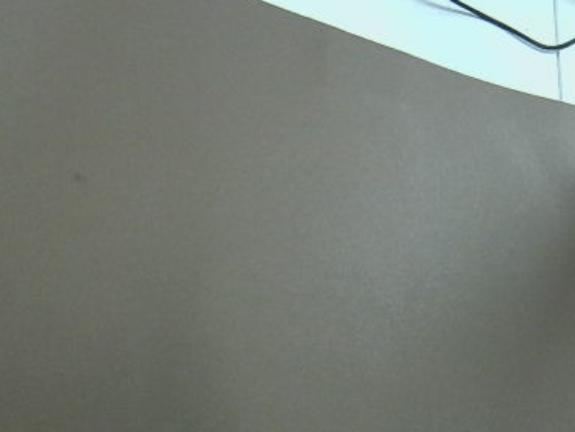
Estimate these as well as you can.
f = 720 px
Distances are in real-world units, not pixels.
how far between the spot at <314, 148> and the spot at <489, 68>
27.6 centimetres
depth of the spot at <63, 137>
26.1 centimetres
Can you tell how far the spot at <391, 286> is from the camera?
27.2 centimetres
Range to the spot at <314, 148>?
29.5 centimetres
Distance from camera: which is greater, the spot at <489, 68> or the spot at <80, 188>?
The spot at <489, 68>
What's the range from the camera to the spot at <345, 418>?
23.9 centimetres
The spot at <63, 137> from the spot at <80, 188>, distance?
2.2 centimetres
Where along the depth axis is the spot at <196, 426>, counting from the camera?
22.3 centimetres
